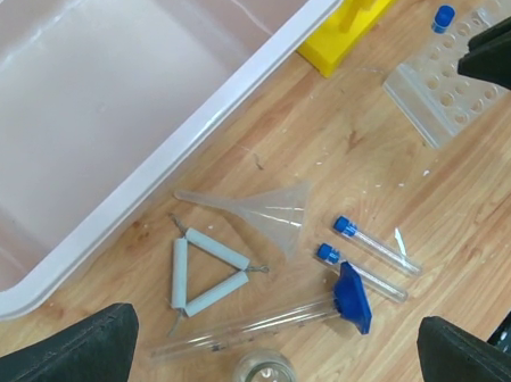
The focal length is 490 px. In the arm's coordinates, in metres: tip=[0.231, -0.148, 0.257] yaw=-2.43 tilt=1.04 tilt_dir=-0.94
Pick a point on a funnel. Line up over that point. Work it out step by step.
Funnel: at (270, 210)
Where the gripper would land: (237, 332)
Gap right in the image ≈ 0.024 m
Gap up in the image ≈ 0.100 m
Image right, in the arm's axes = (cos(yaw), sin(yaw)) = (cos(-2.43), sin(-2.43)) = (-0.757, -0.653)
Image up, in the arm's axes = (-sin(yaw), cos(yaw)) = (0.653, -0.757)
Move = gap right · image right + gap up · image up = 0.024 · (-0.757, -0.653) + 0.100 · (0.653, -0.757) = (0.047, -0.091) m
Target = tip + move = (0.231, -0.148) + (0.047, -0.091) = (0.278, -0.239) m
Distance to move = √(0.047² + (-0.091)²) = 0.102 m
Lined up before moving (within 0.02 m)? 0.102 ≥ 0.02, so no
